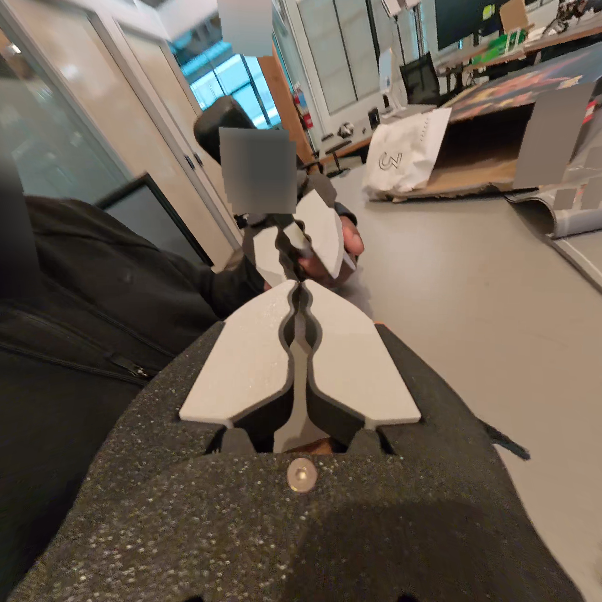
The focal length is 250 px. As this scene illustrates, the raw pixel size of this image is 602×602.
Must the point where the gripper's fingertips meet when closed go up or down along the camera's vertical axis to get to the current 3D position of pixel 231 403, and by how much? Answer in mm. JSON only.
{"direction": "down", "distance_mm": 37}

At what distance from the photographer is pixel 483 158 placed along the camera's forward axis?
0.428m

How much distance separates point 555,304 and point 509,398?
0.293 feet

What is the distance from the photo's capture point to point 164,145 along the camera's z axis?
279.5 cm

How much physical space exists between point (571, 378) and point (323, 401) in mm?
172

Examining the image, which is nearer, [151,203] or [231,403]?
[231,403]

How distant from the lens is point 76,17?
215.4 centimetres

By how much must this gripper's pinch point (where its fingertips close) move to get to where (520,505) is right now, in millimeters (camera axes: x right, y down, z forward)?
(44, 50, -94)

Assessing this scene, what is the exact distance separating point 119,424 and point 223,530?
0.038 meters

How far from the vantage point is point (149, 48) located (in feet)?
9.863

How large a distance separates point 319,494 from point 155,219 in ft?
2.877

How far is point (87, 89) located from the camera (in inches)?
80.14

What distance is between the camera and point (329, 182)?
8.20 inches

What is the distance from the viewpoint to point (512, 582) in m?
0.038

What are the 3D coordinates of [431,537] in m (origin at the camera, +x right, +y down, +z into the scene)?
(0.022, 0.040, 0.042)

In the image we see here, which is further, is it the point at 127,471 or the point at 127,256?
the point at 127,256

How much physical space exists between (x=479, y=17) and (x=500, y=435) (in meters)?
6.375

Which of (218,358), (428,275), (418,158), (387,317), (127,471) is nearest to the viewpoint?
(127,471)

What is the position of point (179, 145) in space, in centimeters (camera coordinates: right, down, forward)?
(-138.8, -177.0, 287.8)

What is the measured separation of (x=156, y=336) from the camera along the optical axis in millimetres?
260

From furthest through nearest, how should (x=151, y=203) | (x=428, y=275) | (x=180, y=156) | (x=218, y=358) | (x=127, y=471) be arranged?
1. (x=180, y=156)
2. (x=151, y=203)
3. (x=428, y=275)
4. (x=218, y=358)
5. (x=127, y=471)

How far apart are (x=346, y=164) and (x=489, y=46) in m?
2.116

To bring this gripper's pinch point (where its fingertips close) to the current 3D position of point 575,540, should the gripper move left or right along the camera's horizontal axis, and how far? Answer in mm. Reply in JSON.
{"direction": "right", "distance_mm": 114}

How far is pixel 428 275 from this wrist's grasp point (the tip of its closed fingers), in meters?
0.182

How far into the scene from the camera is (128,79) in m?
2.522

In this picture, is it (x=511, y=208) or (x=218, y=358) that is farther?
(x=511, y=208)

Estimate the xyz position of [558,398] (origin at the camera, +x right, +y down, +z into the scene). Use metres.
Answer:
(0.146, 0.055, 0.143)
